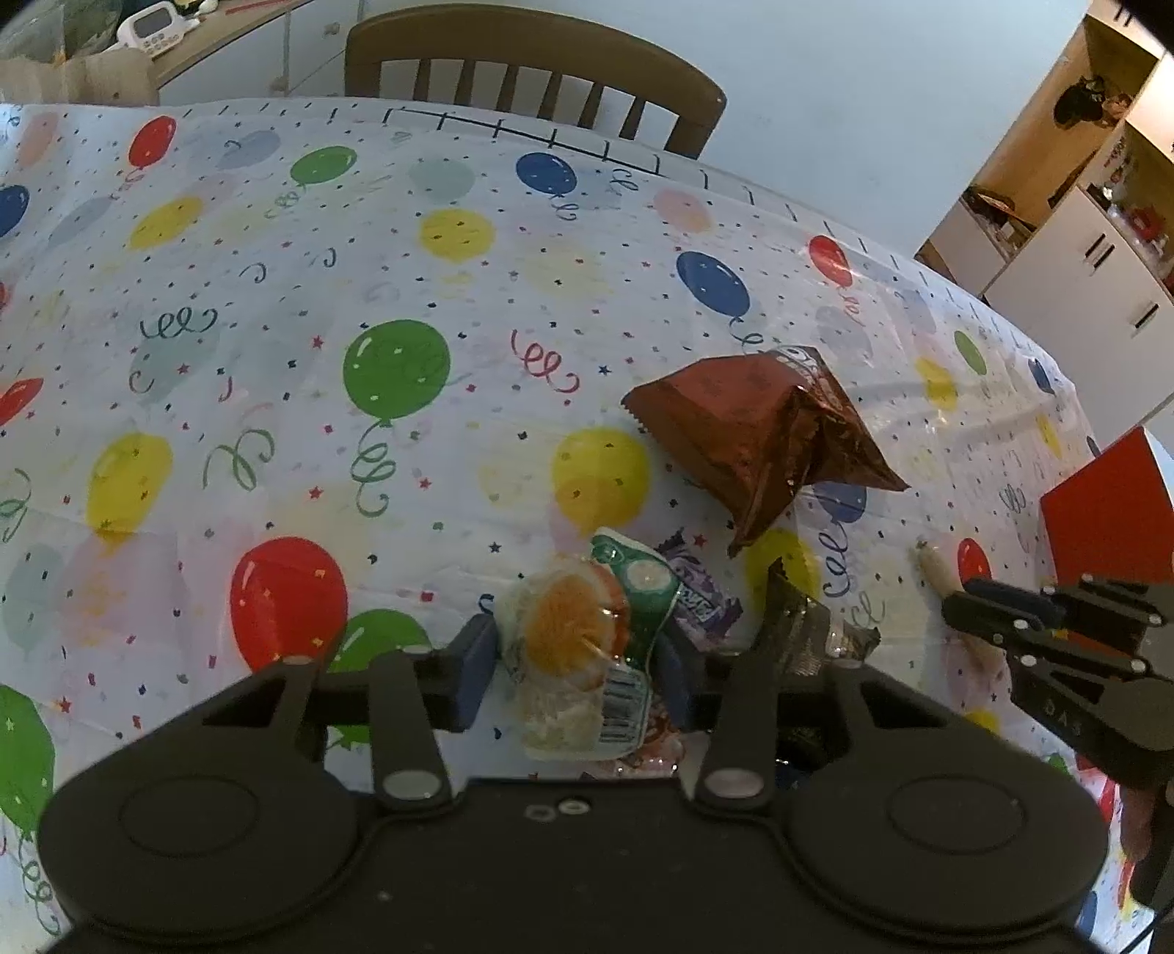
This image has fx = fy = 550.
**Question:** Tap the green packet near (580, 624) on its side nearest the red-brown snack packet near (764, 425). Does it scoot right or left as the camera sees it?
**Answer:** Left.

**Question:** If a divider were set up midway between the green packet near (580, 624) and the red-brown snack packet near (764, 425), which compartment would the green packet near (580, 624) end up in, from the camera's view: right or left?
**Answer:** Left.

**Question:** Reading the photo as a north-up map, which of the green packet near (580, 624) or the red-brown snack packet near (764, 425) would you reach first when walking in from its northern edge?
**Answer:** The red-brown snack packet.

